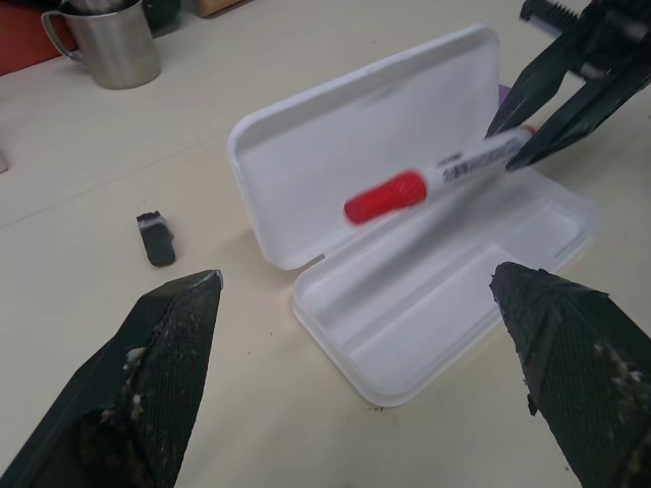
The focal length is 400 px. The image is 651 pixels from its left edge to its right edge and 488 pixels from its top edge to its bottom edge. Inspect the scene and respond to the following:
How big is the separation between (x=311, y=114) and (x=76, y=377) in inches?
6.60

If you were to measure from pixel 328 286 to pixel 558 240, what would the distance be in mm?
153

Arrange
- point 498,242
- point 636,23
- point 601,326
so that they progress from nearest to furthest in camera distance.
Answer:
1. point 601,326
2. point 636,23
3. point 498,242

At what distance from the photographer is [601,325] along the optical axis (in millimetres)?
67

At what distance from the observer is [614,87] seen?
0.612 ft

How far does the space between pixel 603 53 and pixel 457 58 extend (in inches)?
3.14

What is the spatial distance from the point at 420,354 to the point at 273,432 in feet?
0.28

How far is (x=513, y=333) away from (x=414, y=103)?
18.2cm

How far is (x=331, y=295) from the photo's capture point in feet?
0.78

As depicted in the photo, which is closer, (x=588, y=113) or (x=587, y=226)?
(x=588, y=113)

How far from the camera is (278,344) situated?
0.22 metres

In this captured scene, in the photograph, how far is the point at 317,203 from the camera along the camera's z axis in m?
0.23

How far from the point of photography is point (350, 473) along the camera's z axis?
177mm

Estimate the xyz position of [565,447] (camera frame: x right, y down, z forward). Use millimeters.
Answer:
(44, 37, 72)

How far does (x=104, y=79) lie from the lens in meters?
0.40

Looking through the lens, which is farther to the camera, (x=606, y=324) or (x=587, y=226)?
(x=587, y=226)

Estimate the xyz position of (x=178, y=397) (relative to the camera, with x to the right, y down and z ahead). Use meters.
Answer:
(-0.026, 0.028, 0.072)

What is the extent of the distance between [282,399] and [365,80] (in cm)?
16.8

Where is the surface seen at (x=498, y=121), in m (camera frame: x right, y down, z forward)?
(0.089, -0.063, 0.206)

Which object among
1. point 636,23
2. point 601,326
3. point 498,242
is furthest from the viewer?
point 498,242

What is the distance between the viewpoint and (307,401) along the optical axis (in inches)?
7.85

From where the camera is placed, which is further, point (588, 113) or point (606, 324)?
point (588, 113)

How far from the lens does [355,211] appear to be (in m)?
0.17
